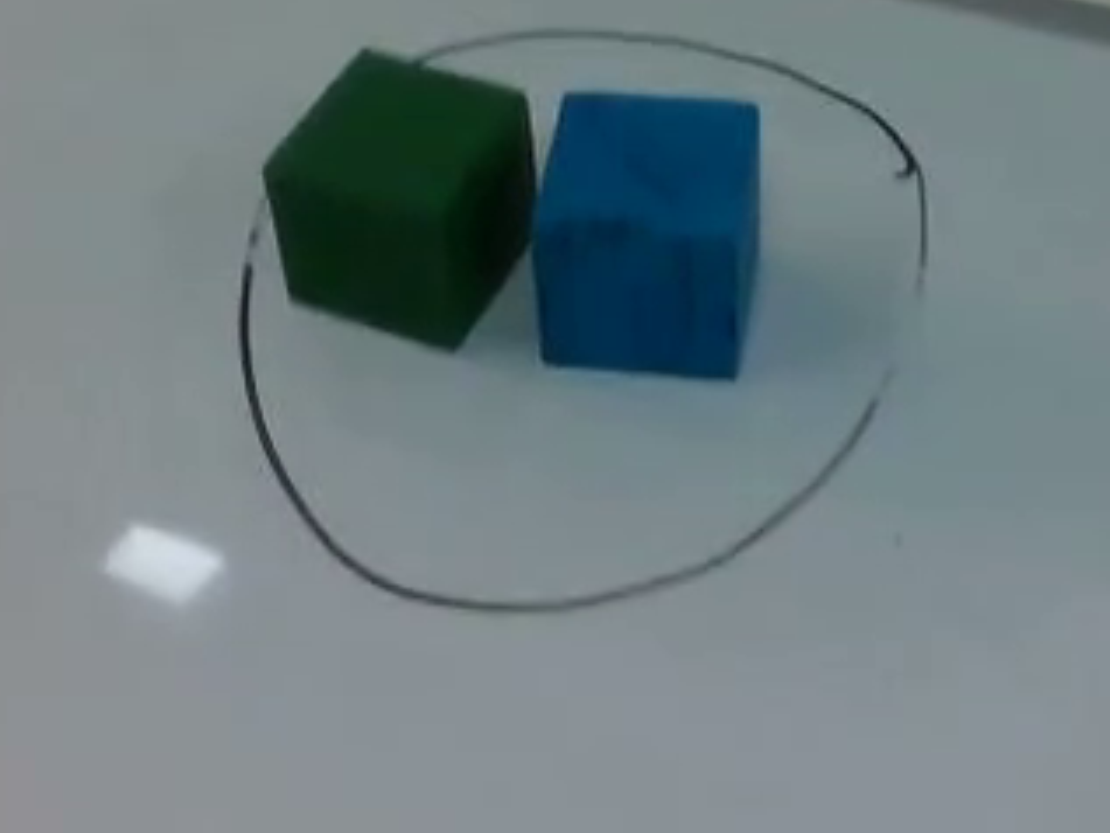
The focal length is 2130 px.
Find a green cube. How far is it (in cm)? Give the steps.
Pixel: (400, 187)
Edges: (364, 319), (431, 69)
Apparent span = sqrt((431 - 364)^2 + (319 - 69)^2) = 259 px
Actual span: about 6.5 cm
Distance = focal length * actual span / apparent span = 2130 * 6.5 / 259 = 53.5 cm
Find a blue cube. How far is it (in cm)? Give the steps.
Pixel: (642, 232)
Edges: (638, 370), (652, 101)
Apparent span = sqrt((652 - 638)^2 + (370 - 101)^2) = 269 px
Actual span: about 6.6 cm
Distance = focal length * actual span / apparent span = 2130 * 6.6 / 269 = 52.3 cm
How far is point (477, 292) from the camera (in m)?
0.535
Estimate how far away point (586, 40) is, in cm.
62.9
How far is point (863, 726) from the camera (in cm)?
45.1
